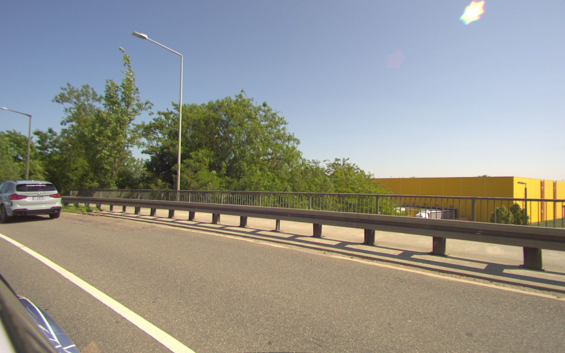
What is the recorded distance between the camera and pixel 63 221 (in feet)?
39.3

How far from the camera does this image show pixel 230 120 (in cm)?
2017

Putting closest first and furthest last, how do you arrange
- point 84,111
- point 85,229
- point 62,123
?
point 85,229 → point 84,111 → point 62,123

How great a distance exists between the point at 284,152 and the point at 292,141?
2228 mm

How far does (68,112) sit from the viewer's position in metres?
27.4

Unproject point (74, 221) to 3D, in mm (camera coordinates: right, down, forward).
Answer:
(-8348, 1811, 12008)

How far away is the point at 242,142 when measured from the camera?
64.2ft

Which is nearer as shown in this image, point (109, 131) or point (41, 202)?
point (41, 202)

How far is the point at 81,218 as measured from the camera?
1299 centimetres

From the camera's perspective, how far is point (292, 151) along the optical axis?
2259cm

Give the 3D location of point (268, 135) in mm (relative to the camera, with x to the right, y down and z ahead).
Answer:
(-710, -3041, 22698)

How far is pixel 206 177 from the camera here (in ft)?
56.1

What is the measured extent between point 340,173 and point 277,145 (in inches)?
488

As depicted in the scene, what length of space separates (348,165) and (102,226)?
93.8 ft

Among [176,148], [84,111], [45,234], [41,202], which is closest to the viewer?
[45,234]

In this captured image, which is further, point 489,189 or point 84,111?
point 489,189

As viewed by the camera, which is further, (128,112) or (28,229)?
(128,112)

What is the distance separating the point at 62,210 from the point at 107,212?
3.09 meters

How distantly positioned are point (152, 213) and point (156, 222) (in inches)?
133

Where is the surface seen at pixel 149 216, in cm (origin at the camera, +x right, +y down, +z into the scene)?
(-526, 165, 1202)

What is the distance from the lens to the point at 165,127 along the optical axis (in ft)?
86.1

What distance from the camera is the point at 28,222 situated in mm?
11818

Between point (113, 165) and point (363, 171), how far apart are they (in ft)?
85.5
